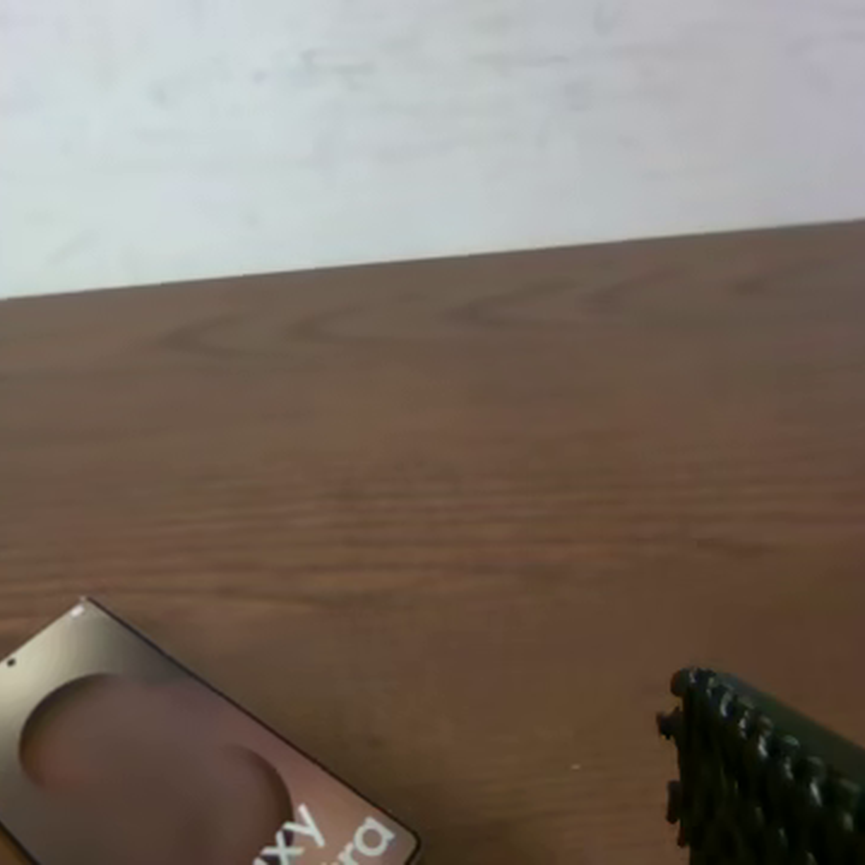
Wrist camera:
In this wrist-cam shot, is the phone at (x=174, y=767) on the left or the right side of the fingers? left
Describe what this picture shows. A brown wood-grain surface meets a pale area at the top, with a phone or phone box with white lettering at the lower left and a dark, knobbly object at the lower right.
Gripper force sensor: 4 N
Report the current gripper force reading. 4 N
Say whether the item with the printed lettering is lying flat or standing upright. It is lying flat on the surface.
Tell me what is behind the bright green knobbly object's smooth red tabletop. The tabletop is brown wood-grain, not red; a pale surface is beyond it.
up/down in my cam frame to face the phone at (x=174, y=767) In the picture, down.
